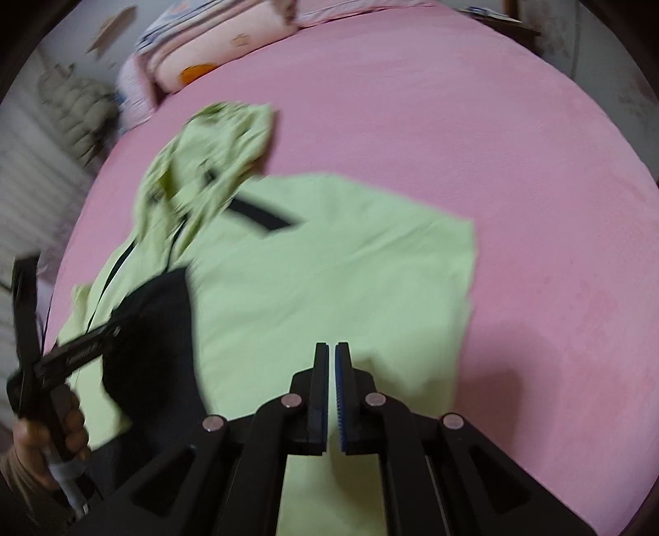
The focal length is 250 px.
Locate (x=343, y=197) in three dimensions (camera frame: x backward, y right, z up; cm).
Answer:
(-20.5, 1.2, 7.4)

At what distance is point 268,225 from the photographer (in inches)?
8.43

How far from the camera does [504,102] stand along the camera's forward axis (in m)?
0.21

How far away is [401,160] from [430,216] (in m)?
0.07

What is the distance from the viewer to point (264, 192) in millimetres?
232

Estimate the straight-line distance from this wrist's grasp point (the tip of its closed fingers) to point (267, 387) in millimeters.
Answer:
67

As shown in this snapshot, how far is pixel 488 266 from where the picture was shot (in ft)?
0.50

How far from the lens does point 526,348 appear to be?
0.12 m

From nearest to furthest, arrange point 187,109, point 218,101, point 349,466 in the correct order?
point 349,466 < point 218,101 < point 187,109

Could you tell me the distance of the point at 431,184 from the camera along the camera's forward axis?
192mm

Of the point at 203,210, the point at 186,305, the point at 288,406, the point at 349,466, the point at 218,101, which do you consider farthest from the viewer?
the point at 218,101

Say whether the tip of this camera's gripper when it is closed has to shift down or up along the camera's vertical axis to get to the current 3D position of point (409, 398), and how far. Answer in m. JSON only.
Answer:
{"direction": "down", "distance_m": 0.030}

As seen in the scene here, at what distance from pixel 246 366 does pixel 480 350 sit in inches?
6.48

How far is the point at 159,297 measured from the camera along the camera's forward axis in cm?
22.9

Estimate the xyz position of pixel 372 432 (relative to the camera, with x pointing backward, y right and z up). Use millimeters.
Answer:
(-67, 13, -46)

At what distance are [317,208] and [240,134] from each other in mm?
171

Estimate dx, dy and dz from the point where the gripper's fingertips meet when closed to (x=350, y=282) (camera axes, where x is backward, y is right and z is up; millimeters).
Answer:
(-40, 12, 38)

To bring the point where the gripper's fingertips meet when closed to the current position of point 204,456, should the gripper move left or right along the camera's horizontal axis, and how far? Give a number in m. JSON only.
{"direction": "left", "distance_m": 0.035}

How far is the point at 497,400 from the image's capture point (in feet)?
0.39

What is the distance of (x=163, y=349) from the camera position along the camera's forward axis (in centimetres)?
20.3

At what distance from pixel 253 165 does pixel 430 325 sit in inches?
10.14

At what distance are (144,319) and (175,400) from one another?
10.5 centimetres

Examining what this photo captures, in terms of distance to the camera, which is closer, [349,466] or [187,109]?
[349,466]

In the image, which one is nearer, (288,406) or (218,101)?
(288,406)

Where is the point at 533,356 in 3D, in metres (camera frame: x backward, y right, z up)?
(-0.119, 0.133, -0.048)

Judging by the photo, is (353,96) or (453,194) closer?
(453,194)

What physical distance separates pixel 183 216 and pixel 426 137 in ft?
0.98
